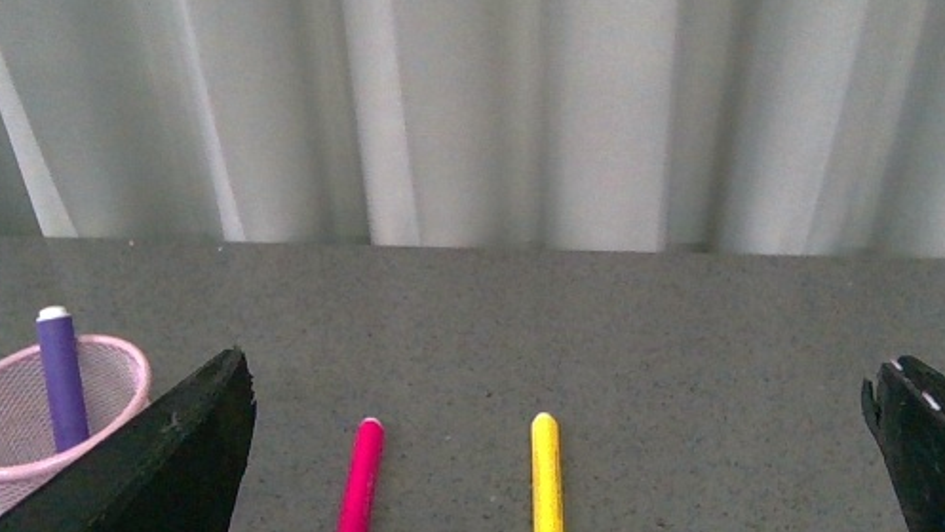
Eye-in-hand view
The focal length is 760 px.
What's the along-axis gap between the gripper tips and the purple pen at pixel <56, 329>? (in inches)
8.3
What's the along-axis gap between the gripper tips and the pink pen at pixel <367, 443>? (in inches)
9.3
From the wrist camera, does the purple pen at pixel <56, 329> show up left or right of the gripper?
left
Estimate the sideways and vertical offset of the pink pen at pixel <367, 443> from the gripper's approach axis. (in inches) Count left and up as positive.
[3.1, -10.6]
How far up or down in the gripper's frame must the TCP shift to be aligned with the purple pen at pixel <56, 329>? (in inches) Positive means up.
-6.5
